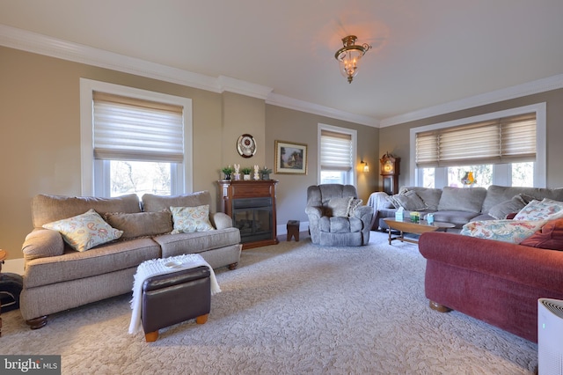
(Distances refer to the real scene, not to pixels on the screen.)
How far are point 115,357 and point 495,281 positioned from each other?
2587 mm

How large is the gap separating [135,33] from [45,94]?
52.9 inches

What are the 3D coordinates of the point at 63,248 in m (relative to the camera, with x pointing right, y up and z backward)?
(-1.97, -0.55, -2.15)

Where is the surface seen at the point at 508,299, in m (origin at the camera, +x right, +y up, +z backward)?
(1.53, -0.76, -1.60)

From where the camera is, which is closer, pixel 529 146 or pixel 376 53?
pixel 376 53

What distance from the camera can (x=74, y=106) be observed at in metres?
3.01

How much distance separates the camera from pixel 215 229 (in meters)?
3.09

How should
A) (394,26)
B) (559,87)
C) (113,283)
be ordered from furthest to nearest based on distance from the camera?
(559,87), (394,26), (113,283)

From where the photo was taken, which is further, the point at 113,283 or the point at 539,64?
the point at 539,64

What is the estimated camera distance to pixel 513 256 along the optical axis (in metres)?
1.51

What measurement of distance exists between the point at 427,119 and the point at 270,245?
4.68 meters

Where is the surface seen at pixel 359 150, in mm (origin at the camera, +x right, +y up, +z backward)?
(2034, 977, -6211)

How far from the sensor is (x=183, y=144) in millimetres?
3781

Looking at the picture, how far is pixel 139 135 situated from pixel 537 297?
438cm

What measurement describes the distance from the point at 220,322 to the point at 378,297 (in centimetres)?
146

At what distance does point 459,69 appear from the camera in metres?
3.56

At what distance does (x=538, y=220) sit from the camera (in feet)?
5.77

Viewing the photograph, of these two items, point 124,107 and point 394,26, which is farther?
point 124,107

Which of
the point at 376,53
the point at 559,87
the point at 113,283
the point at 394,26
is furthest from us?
the point at 559,87

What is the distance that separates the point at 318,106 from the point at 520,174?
4.00m

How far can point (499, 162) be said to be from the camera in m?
4.55

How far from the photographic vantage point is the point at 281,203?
4.92m

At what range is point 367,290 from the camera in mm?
2395
